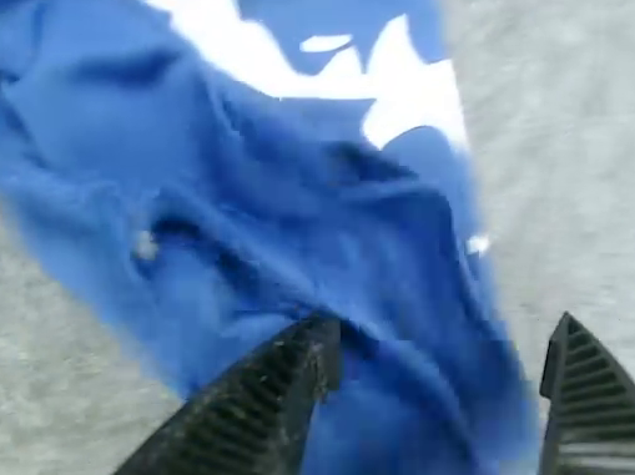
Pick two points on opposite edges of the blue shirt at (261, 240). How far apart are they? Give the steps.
Real size ≈ 11.8 cm
Edges: (69, 288), (474, 189)
Apparent size = √((474 - 69)² + (288 - 189)²) = 417 px
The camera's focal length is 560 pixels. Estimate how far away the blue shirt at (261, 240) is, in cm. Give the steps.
Depth = focal length · real size / apparent size = 560 · 11.8 / 417 = 15.8 cm
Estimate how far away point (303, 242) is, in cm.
15.6
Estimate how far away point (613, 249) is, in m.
0.198
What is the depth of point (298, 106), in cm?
14.9
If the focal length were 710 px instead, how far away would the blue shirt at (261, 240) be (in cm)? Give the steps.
Depth = focal length · real size / apparent size = 710 · 11.8 / 417 = 20.1 cm
